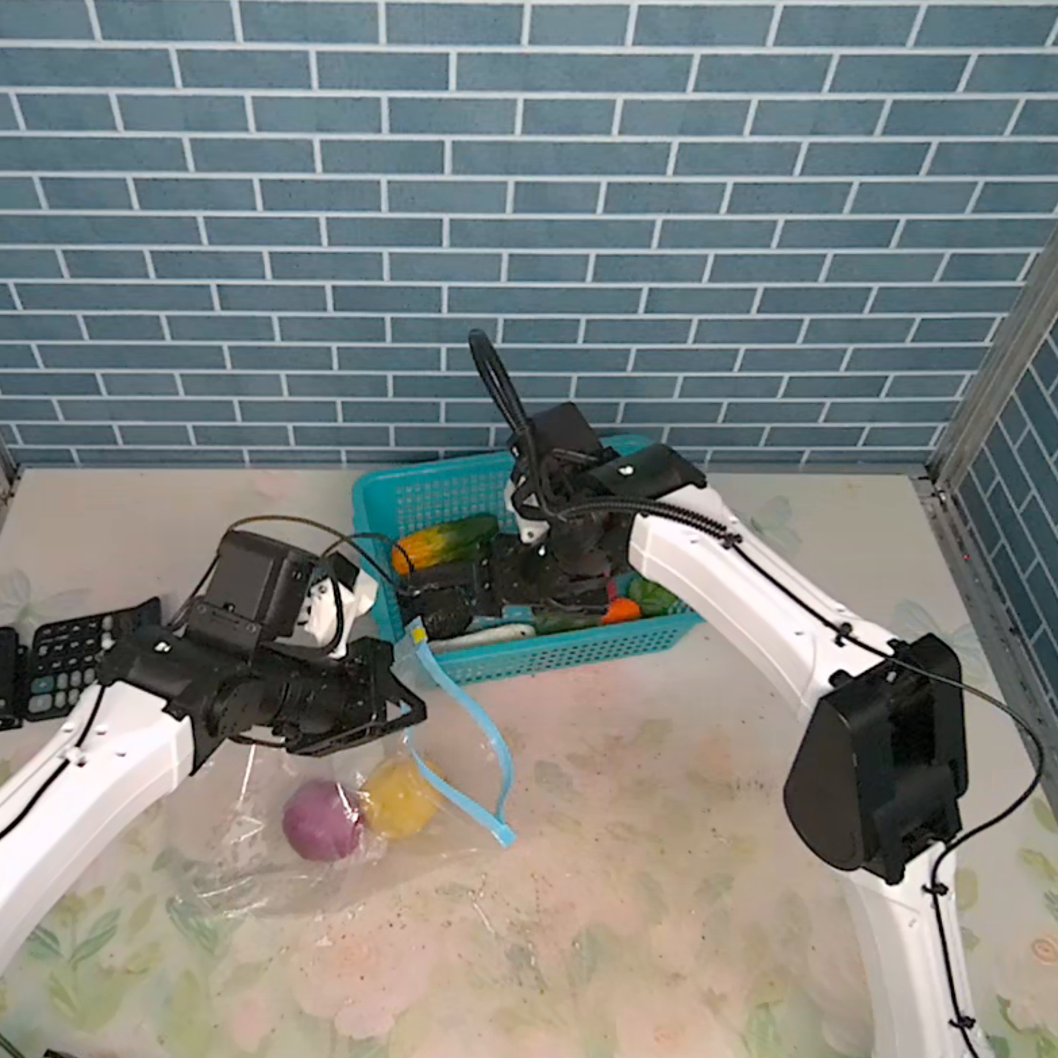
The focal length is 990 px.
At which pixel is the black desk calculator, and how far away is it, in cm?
(58, 647), 104.8 cm
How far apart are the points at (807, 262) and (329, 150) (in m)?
0.51
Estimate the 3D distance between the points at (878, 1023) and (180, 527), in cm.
87.6
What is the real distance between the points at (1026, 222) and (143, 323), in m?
0.93
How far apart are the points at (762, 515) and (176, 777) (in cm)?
85.4
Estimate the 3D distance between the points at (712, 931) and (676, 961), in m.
0.04
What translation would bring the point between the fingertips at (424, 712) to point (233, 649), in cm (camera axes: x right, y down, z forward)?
-12.0, -6.6, -16.1
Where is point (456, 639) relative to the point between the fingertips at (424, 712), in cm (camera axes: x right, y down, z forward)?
2.9, -4.0, 22.3
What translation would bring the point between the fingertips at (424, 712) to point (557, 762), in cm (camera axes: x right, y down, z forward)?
12.8, 7.8, 18.5
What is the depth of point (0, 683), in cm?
100.4
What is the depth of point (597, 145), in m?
0.95
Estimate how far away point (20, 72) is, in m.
0.90
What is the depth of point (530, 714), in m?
1.03
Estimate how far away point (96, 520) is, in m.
1.20
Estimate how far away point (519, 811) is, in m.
0.95
